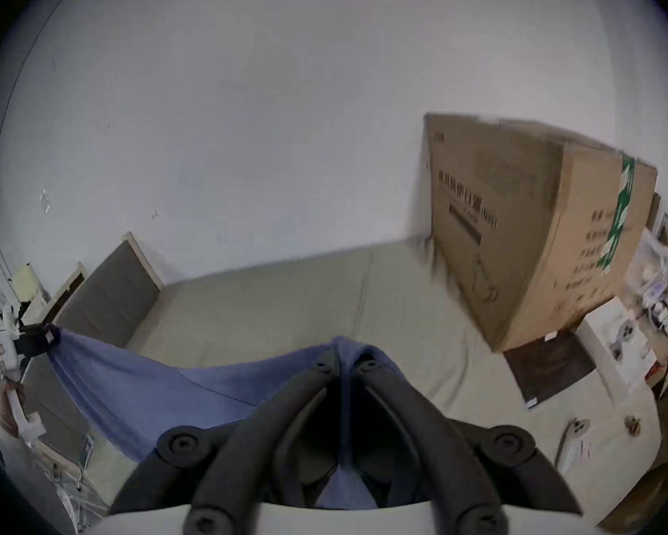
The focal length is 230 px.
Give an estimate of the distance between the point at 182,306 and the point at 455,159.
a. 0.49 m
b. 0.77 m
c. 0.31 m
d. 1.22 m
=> d. 1.22 m
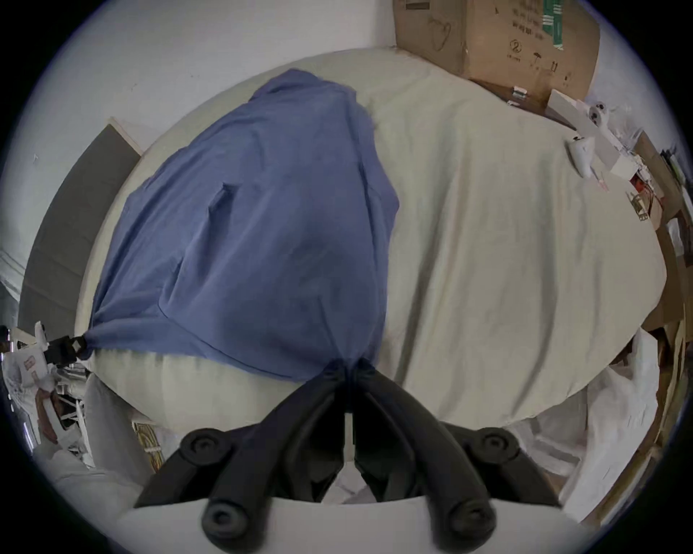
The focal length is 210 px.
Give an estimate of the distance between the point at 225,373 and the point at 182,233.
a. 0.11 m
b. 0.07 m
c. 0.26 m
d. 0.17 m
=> d. 0.17 m
